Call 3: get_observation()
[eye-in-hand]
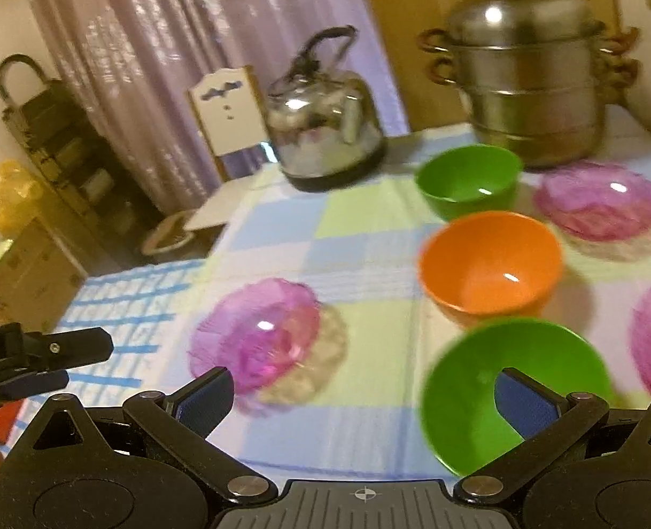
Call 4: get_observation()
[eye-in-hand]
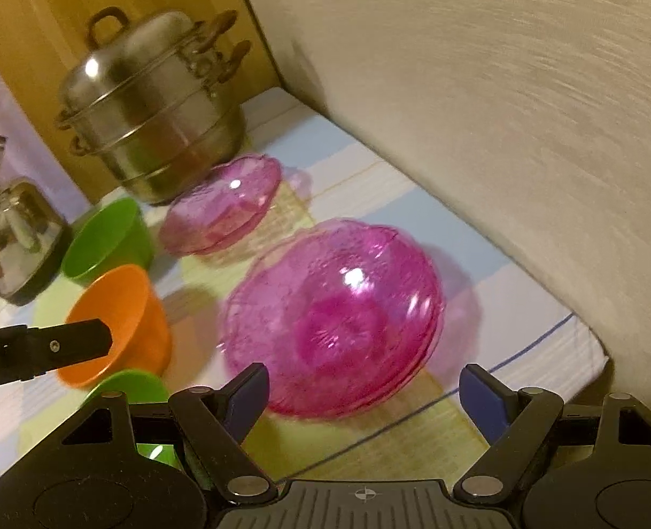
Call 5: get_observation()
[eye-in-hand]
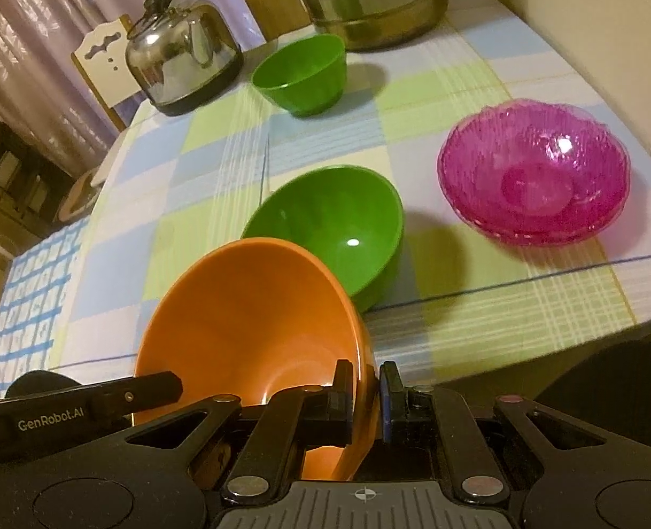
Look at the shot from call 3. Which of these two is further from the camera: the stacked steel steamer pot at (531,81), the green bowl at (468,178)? The green bowl.
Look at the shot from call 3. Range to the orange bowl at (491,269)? Roughly 42.7 cm.
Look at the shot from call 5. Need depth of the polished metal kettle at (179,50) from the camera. Roughly 64.5 cm.
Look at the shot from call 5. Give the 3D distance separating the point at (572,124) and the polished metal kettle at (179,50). Roughly 67.1 cm.
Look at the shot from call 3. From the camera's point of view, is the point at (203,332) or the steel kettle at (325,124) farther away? The steel kettle at (325,124).
